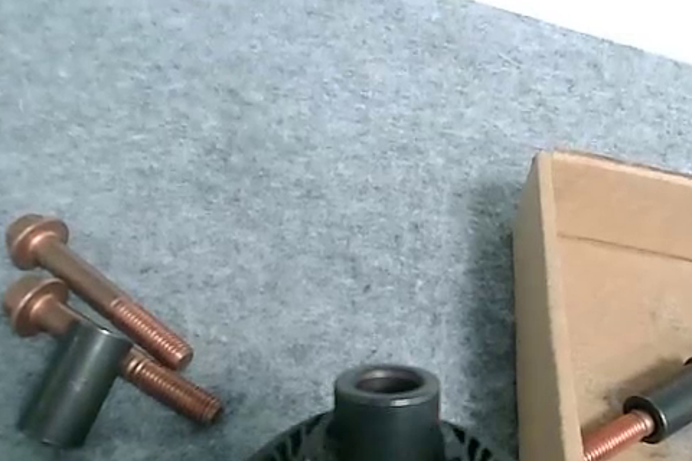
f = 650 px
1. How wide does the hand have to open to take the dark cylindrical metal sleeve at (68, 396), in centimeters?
1.6
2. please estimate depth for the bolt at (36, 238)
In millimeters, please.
211
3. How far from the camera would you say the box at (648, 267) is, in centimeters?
28.0
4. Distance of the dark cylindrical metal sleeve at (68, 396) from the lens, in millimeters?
178
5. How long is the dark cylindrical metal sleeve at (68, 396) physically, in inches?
1.3
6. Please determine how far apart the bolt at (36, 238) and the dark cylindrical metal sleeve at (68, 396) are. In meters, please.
0.064
